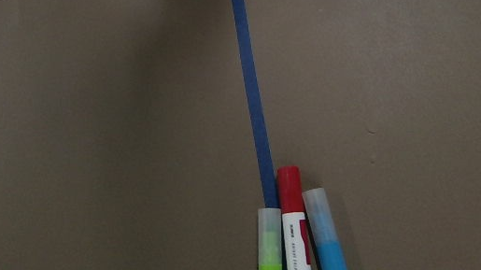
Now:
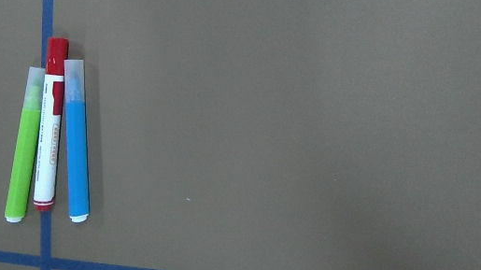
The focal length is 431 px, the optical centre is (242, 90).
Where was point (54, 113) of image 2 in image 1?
[308, 262]
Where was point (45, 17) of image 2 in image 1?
[259, 149]
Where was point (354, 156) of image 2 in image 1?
out of view
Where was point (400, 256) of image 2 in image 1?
out of view
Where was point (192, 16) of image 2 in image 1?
[439, 113]
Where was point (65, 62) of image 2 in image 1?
[304, 194]
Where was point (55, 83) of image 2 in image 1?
[301, 222]
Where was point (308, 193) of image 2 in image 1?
out of view
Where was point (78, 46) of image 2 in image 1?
[306, 173]
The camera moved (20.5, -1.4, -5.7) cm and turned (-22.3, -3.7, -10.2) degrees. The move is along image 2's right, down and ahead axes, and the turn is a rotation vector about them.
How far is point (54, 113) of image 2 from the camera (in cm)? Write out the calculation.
Same point in image 1: (308, 262)
Lens distortion: small
With the camera's turn undone = (308, 262) rotated by (22.3, 3.7, 10.2) degrees = (316, 98)
Parallax in x = 316 - 54 = 262 px
Pixels from centre = 316 - 242 = 74 px
Depth = (focal length * move right - pixels from centre * move ahead) / parallax = (431 * 20.5 - 74 * (-5.7)) / 262 = (8835.5 - (-421.8)) / 262 = 9257.3 / 262 = 35.3 cm
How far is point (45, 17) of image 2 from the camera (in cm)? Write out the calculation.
Same point in image 1: (259, 149)
Lens distortion: small
With the camera's turn undone = (259, 149) rotated by (22.3, 3.7, 10.2) degrees = (292, -16)
Parallax in x = 292 - 45 = 247 px
Pixels from centre = 292 - 242 = 50 px
Depth = (focal length * move right - pixels from centre * move ahead) / parallax = (431 * 20.5 - 50 * (-5.7)) / 247 = (8835.5 - (-285)) / 247 = 9120.5 / 247 = 36.9 cm
